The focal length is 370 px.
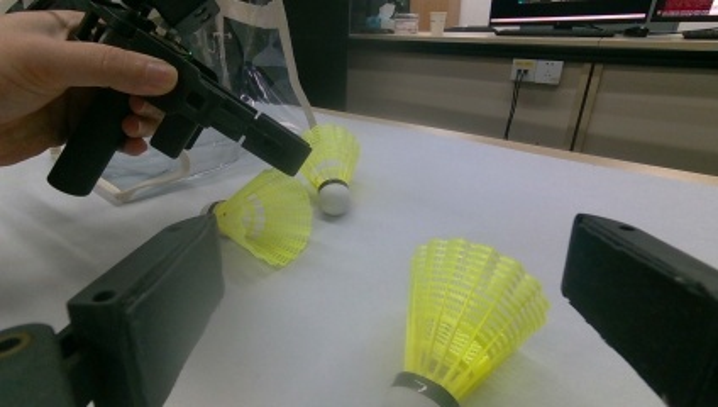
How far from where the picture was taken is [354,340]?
0.189 meters

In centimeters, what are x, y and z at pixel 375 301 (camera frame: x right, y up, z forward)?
(1.0, -5.7, 21.4)

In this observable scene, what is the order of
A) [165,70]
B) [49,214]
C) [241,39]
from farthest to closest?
1. [241,39]
2. [49,214]
3. [165,70]

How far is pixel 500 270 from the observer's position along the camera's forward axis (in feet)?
0.492

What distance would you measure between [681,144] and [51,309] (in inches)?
57.12

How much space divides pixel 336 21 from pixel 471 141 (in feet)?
3.660

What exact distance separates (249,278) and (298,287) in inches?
1.31

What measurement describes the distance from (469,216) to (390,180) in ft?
0.312

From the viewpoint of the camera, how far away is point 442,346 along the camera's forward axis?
5.59 inches

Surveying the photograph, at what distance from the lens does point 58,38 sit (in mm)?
176

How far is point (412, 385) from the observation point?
0.135 metres

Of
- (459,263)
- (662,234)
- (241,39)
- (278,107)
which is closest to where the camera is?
(459,263)

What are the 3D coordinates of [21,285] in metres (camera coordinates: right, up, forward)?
(-0.213, -0.052, 0.231)

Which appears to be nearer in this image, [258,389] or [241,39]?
[258,389]

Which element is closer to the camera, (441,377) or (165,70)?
(441,377)

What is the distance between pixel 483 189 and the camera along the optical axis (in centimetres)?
34.5

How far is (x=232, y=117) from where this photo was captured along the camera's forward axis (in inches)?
8.07

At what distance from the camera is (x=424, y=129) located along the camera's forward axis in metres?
0.518

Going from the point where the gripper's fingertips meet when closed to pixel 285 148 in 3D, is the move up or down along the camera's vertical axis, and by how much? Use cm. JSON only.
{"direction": "up", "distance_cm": 4.1}

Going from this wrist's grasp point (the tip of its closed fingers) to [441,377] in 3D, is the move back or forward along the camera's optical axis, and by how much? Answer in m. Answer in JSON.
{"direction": "forward", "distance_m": 0.023}

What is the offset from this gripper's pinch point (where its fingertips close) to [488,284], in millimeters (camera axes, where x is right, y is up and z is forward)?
(44, -26, 37)

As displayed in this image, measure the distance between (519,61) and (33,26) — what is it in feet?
4.535

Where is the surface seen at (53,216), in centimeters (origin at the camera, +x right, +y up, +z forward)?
(-26.0, -1.2, 31.0)

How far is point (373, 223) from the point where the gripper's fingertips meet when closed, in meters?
0.183

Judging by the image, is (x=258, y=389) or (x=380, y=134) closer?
(x=258, y=389)

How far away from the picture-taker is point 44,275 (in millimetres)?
238

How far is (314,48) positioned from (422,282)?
1.354 m
